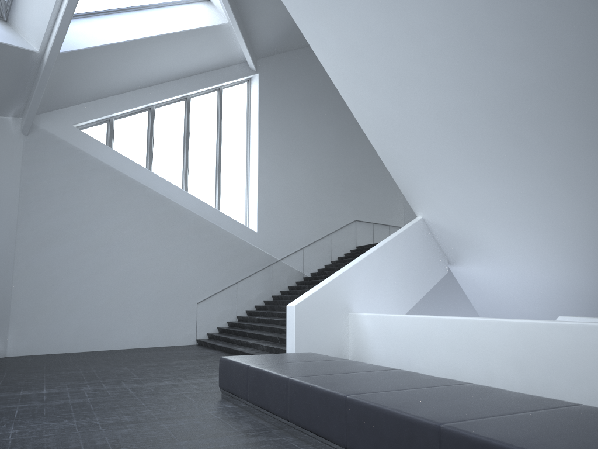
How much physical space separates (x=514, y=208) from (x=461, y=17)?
4747 millimetres

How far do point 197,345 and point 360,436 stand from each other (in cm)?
1214

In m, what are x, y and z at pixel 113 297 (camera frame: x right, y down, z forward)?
(-5.19, 2.05, 14.45)

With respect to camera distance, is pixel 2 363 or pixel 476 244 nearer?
pixel 2 363

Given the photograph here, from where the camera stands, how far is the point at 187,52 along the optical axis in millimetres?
15781

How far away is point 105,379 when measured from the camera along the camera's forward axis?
29.7 feet

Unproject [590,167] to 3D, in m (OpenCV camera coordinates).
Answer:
(4.81, -0.94, 8.53)

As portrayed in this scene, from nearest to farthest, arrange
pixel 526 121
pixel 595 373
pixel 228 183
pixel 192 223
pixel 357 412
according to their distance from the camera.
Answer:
1. pixel 357 412
2. pixel 595 373
3. pixel 526 121
4. pixel 192 223
5. pixel 228 183

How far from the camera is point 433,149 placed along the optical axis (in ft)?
37.7

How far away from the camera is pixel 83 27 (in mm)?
13150

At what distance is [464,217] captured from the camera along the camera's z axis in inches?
513

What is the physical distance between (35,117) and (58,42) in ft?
9.17

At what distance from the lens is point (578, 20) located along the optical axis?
6.62 m

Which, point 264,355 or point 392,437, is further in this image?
point 264,355

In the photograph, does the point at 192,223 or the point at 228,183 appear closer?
the point at 192,223

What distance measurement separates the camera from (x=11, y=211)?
42.0 feet

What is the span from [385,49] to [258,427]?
287 inches

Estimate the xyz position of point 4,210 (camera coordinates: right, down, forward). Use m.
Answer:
(-7.14, -0.33, 12.55)

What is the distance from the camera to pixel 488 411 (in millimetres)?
3748

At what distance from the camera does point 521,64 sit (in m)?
7.83

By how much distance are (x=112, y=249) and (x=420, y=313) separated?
13.6 meters

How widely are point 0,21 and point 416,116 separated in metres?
9.42

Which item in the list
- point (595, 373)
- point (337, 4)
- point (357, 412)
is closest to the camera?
point (357, 412)
